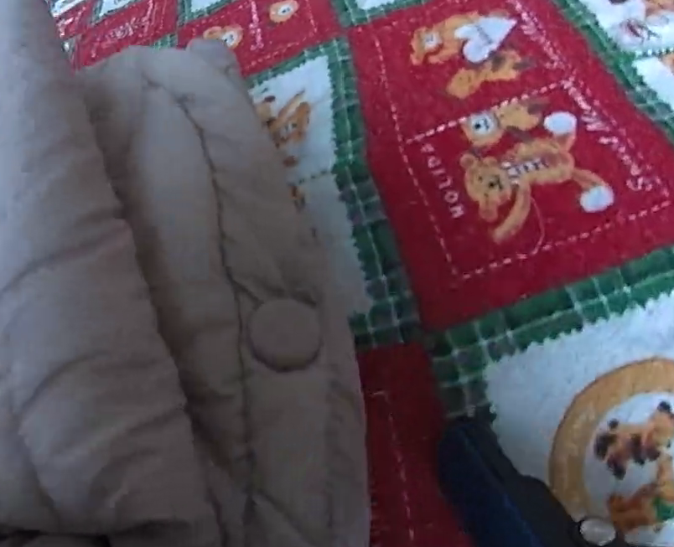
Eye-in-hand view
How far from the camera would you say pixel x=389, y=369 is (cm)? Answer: 13 centimetres
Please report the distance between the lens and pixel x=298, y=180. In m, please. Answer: 0.18 metres
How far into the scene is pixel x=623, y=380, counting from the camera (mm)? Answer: 108 millimetres
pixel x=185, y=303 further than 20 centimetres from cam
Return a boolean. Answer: False
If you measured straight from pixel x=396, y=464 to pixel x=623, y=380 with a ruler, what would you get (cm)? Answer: 6 centimetres
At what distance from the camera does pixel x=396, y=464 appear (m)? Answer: 0.12 metres
